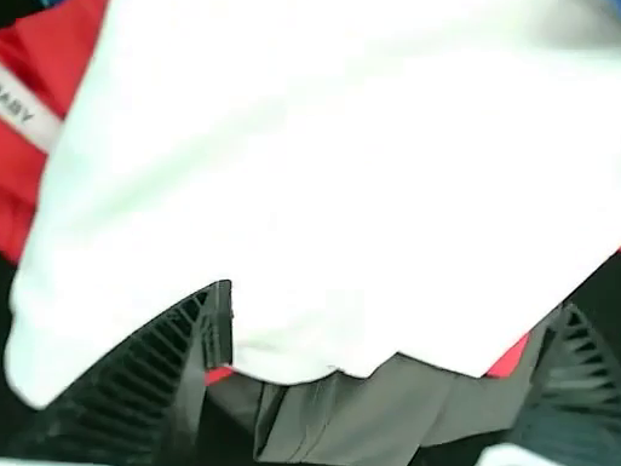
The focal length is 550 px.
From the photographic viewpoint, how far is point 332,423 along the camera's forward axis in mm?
218

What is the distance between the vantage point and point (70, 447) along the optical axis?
81mm

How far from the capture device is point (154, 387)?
96mm

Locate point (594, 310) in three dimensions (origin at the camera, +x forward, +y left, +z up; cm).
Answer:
(23.0, -11.6, -3.2)

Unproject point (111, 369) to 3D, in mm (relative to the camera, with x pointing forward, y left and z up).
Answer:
(97, 35, -24)

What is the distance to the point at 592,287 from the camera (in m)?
0.230

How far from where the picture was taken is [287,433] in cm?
21.7

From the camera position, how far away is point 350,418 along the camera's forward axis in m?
0.219

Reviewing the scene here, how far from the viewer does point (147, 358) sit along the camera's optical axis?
102mm

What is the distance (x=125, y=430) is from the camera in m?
0.087

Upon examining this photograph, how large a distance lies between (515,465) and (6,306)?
0.201 meters
